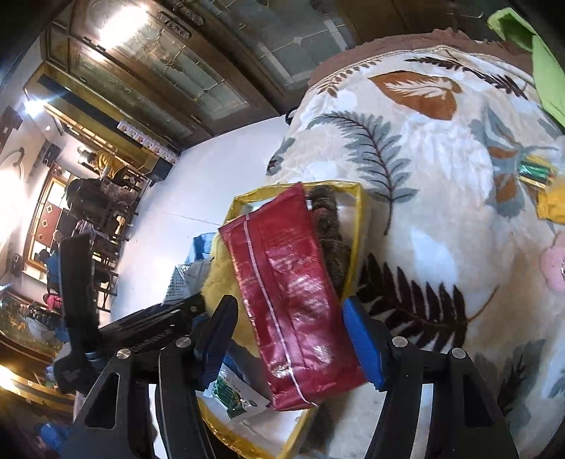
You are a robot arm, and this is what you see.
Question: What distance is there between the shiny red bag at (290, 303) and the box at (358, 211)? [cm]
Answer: ~9.5 cm

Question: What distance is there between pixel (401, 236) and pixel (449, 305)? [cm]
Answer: ~7.9 cm

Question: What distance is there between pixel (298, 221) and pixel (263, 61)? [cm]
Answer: ~118.4 cm

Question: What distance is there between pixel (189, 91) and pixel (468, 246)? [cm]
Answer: ~178.2 cm

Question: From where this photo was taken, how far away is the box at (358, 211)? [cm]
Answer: ~17.3 cm

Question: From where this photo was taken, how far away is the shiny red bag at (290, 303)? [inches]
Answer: ~5.3 in

